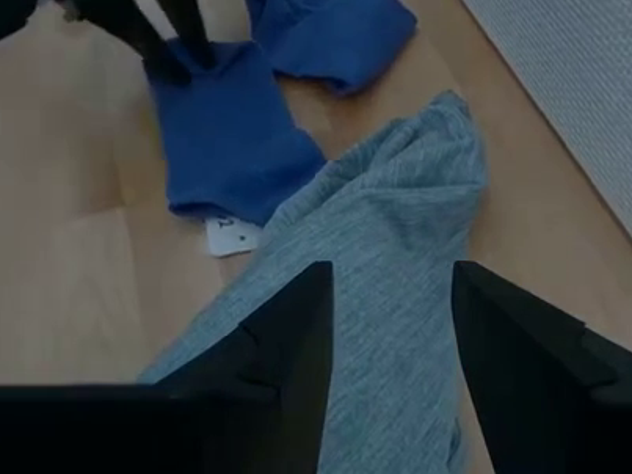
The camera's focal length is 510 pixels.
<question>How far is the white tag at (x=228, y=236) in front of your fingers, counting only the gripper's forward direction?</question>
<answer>160 mm</answer>
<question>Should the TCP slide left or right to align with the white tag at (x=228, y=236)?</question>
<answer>left</answer>
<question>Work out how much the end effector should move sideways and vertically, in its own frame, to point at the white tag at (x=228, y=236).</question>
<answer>left 75 mm; down 66 mm</answer>
